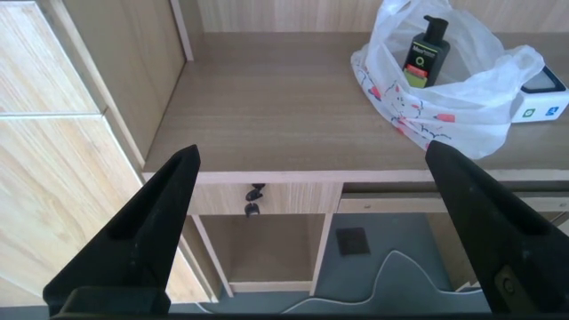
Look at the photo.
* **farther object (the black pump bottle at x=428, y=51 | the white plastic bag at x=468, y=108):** black pump bottle
